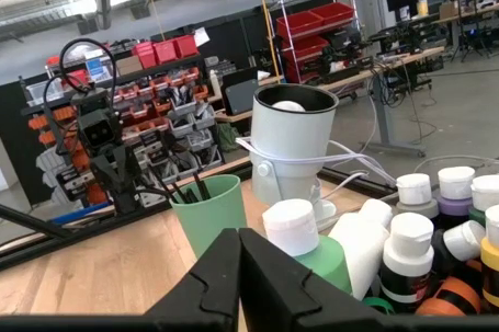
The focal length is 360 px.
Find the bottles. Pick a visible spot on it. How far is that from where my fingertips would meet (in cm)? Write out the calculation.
Where the fingertips would meet: pixel (235, 242), depth ≈ 10.9 cm
Bottles: pixel (463, 240), depth ≈ 28.8 cm
Ahead = object depth - fingertip depth = 28.8 - 10.9 = 17.9 cm
Right of the fingertips ≈ 20.2 cm
Down from the fingertips ≈ 2.9 cm
Straight-line distance = √(ahead² + right² + down²) = √(17.9² + 20.2² + 2.9²) = 27.1 cm
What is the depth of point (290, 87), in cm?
48.6
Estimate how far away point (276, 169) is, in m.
0.467
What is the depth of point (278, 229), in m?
0.186
